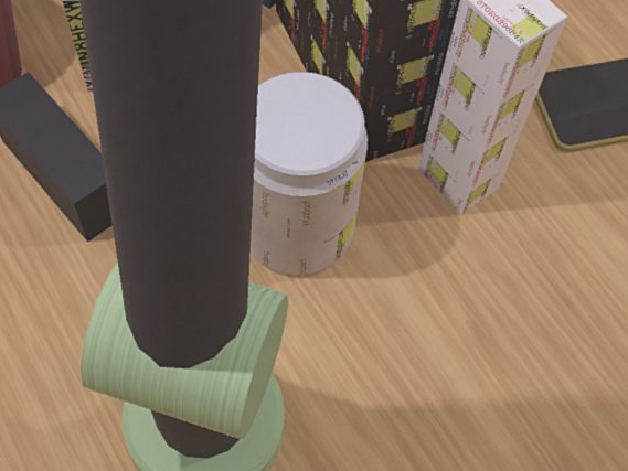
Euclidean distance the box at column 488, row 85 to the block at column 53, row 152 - 28.9 centimeters
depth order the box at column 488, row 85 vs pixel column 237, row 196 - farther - The box at column 488, row 85
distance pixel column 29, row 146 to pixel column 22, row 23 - 16.5 centimeters
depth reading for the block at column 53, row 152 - 63.8 centimeters
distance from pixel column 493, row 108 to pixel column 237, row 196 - 26.7 centimeters
